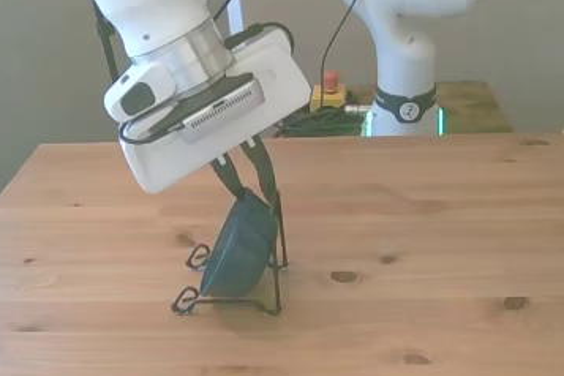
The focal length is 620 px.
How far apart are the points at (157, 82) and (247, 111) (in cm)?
9.9
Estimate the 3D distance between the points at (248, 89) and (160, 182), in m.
0.128
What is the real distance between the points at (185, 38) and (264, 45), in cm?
8.8
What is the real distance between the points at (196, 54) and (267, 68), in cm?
8.4
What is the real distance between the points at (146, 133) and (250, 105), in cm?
10.6
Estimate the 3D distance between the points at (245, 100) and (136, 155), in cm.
12.0
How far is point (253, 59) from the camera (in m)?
0.613
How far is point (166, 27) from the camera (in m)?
0.551
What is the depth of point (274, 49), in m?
0.619
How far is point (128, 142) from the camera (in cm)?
58.6
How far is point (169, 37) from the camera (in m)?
0.553
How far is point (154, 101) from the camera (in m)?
0.573
